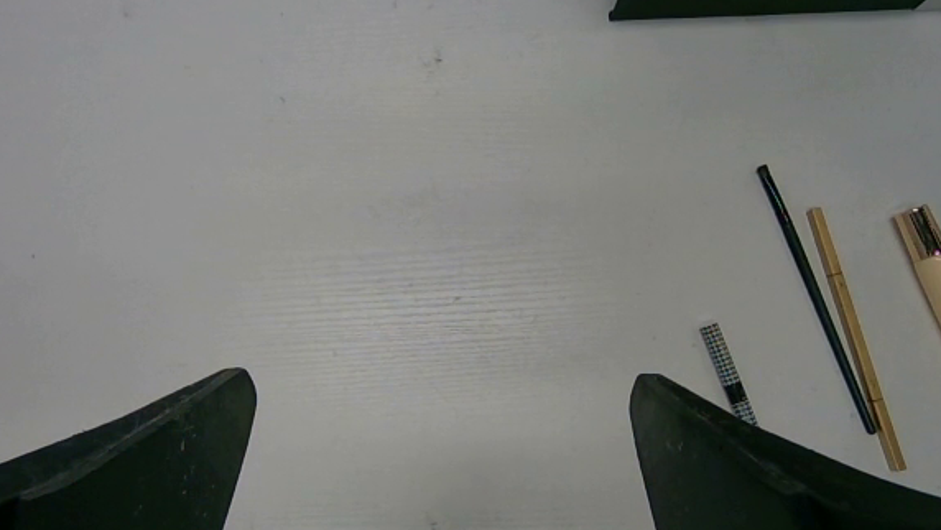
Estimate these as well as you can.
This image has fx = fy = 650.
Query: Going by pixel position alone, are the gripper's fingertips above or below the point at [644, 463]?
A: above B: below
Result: A
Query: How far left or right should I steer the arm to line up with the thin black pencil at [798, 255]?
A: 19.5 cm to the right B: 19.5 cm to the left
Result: A
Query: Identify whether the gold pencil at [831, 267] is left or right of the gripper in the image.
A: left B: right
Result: B
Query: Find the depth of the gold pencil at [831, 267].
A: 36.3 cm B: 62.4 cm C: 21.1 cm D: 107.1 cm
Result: A
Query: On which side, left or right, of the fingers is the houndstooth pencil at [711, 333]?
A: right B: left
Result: A
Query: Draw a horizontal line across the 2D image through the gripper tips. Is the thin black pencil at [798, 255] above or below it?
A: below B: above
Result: B
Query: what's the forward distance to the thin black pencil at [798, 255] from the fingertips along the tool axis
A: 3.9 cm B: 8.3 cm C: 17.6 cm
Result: C
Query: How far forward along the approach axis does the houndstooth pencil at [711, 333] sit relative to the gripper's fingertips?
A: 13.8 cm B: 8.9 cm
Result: A
